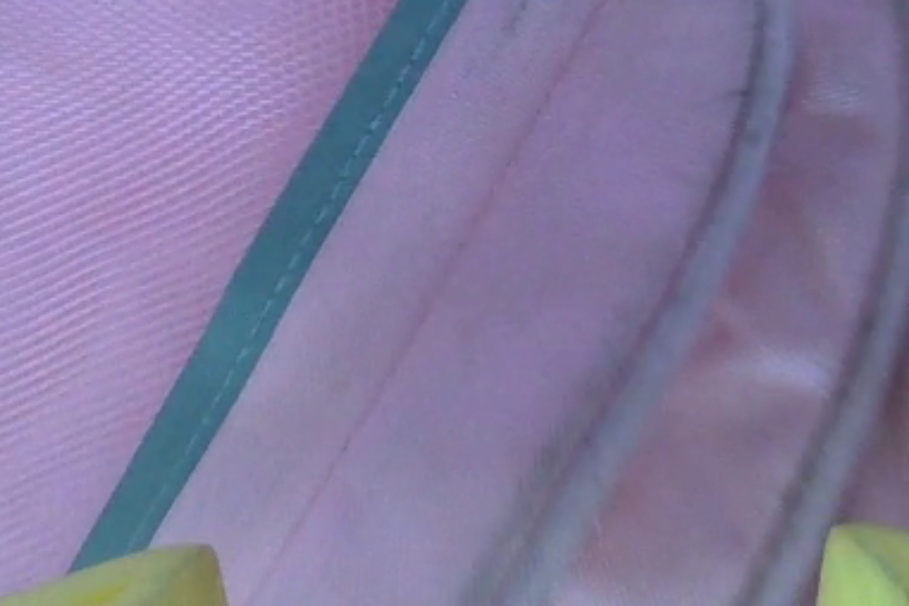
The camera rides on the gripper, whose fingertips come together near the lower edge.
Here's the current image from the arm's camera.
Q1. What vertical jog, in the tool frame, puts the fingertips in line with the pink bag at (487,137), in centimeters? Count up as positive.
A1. 2.3

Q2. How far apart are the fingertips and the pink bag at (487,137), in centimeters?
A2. 7.0

